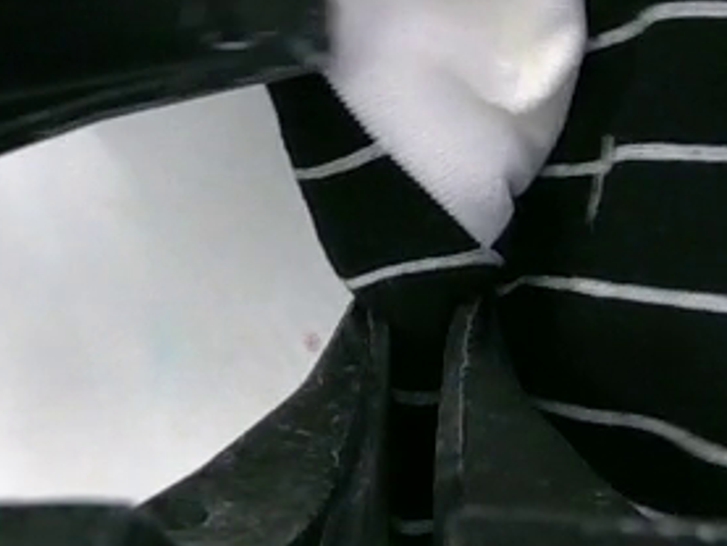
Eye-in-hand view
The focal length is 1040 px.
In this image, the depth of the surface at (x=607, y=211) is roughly 5.1 inches.
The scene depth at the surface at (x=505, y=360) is 4.6 inches.
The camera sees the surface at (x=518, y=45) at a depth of 5.1 inches.
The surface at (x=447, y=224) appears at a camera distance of 5.3 inches.
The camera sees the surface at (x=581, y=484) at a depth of 3.3 inches.
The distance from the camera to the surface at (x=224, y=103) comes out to 7.4 inches.
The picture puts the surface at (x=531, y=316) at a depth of 5.3 inches.
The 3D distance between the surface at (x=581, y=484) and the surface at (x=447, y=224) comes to 2.3 inches.
